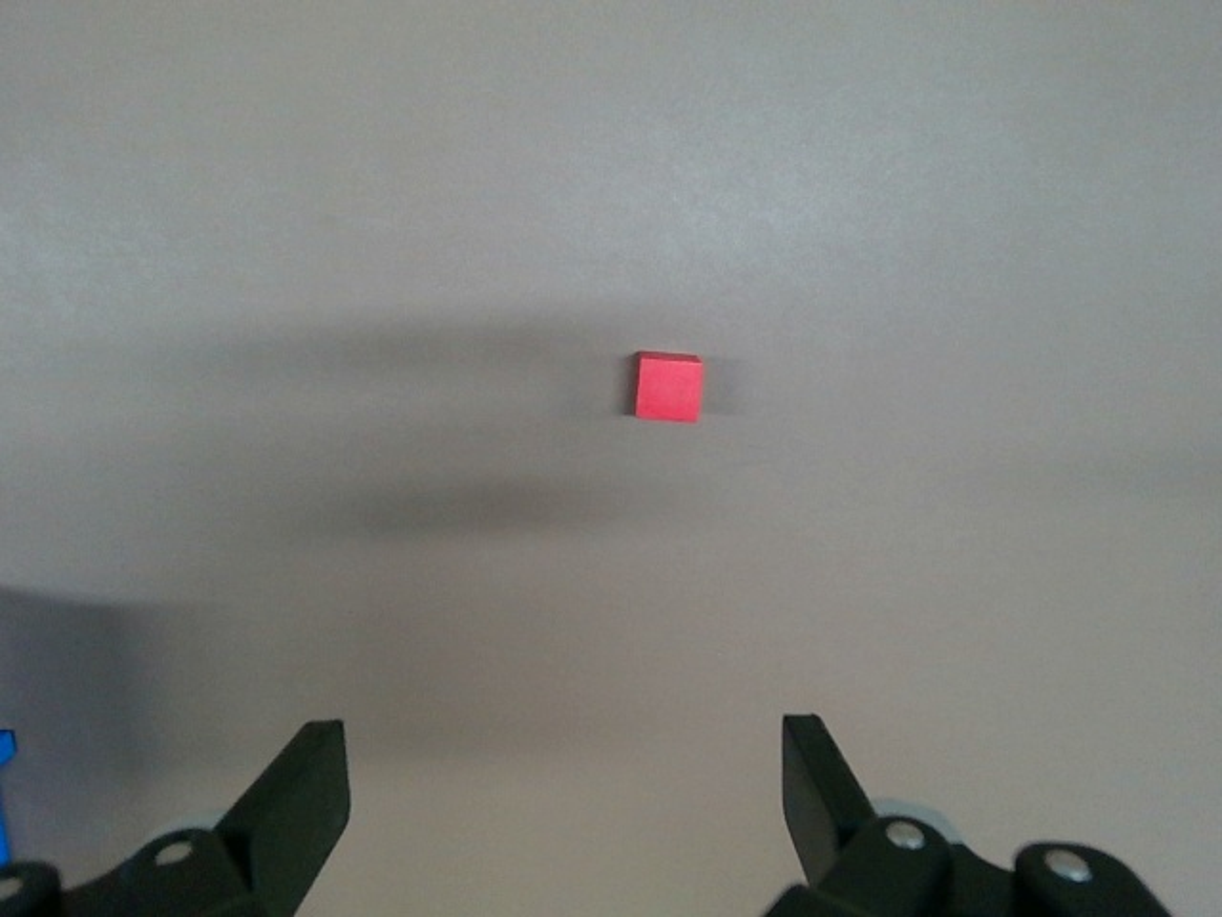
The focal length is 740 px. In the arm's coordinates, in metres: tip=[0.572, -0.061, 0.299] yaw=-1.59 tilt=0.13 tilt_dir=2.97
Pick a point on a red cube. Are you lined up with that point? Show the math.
Red cube: at (667, 388)
Where the gripper would land: (602, 438)
Error right in the image: about 0.037 m
Error up in the image: about 0.036 m
Image right, in the arm's axes = (cos(yaw), sin(yaw)) = (cos(-1.59), sin(-1.59)) = (-0.019, -1.000)
Image up, in the arm's axes = (-sin(yaw), cos(yaw)) = (1.000, -0.019)
Move = error right * image right + error up * image up = 0.037 * (-0.019, -1.000) + 0.036 * (1.000, -0.019) = (0.035, -0.038) m
New position = tip + move = (0.572, -0.061) + (0.035, -0.038) = (0.607, -0.099) m
Length of the move = sqrt(0.035^2 + (-0.038)^2) = 0.052 m
Lined up (within 0.02 m)? 0.052 >= 0.02, so no
